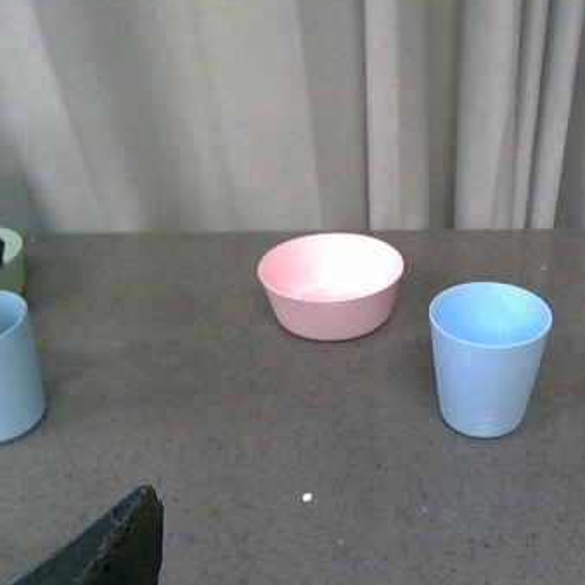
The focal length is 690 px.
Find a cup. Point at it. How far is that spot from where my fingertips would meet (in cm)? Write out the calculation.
Where the fingertips would meet: pixel (442, 502), depth ~ 10.0 cm
Cup: pixel (488, 326), depth ~ 47.5 cm
Forward = object depth - fingertip depth = 47.5 - 10.0 = 37.5 cm
Right of the fingertips ~ 6.2 cm
Down from the fingertips ~ -3.7 cm
Distance = sqrt(forward**2 + right**2 + down**2) = sqrt(37.5**2 + 6.2**2 + (-3.7)**2) = 38.2 cm
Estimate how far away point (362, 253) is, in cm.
61.6
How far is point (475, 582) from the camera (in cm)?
36.6
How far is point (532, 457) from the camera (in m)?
0.45
